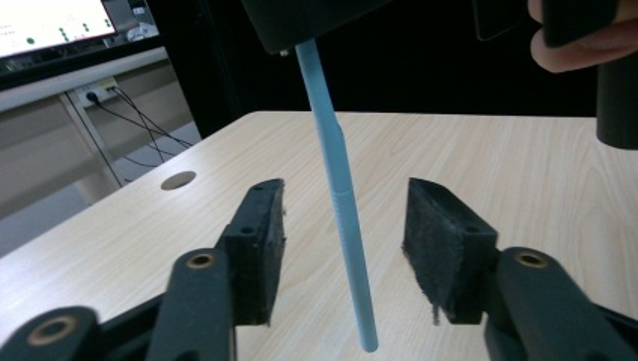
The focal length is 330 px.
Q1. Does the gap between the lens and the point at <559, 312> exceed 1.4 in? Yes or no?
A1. yes

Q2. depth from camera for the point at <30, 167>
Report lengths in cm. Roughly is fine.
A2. Depth: 131 cm.

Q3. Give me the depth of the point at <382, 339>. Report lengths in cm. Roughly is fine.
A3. Approximately 20 cm.

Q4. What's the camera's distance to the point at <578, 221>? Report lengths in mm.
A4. 248 mm.

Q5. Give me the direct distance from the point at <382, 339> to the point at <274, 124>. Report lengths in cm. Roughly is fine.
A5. It's about 43 cm.

